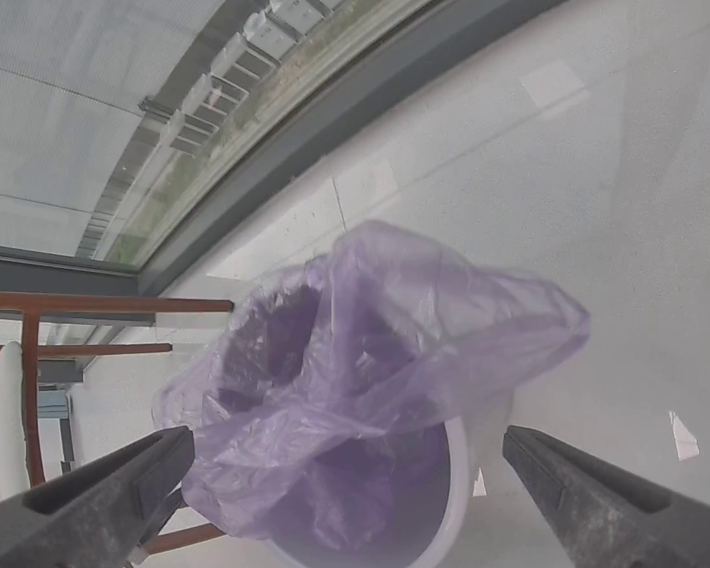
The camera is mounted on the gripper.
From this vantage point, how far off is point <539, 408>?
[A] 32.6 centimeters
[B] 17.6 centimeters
[A]
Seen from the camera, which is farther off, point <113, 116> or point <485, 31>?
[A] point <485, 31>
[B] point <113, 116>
[B]
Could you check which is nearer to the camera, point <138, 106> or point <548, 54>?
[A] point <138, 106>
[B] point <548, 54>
[B]
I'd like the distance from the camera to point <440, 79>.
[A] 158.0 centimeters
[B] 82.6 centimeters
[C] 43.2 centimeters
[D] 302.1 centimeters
[C]
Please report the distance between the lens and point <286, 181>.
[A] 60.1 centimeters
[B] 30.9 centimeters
[A]
